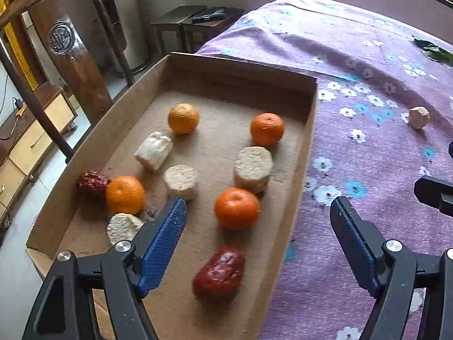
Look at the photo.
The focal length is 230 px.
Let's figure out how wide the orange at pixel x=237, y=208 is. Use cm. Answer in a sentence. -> The true width of the orange at pixel x=237, y=208 is 3.4 centimeters.
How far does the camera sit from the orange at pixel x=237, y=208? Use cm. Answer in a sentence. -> From the viewpoint of this photo, the orange at pixel x=237, y=208 is 15.7 centimeters away.
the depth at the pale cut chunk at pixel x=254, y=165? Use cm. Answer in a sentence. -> The z-distance from the camera to the pale cut chunk at pixel x=254, y=165 is 17.9 centimeters.
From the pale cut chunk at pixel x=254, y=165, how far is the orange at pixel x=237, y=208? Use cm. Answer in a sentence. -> The distance from the pale cut chunk at pixel x=254, y=165 to the orange at pixel x=237, y=208 is 3.8 centimeters.
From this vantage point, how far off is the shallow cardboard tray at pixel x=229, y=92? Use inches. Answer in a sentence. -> From the viewpoint of this photo, the shallow cardboard tray at pixel x=229, y=92 is 11.1 inches away.
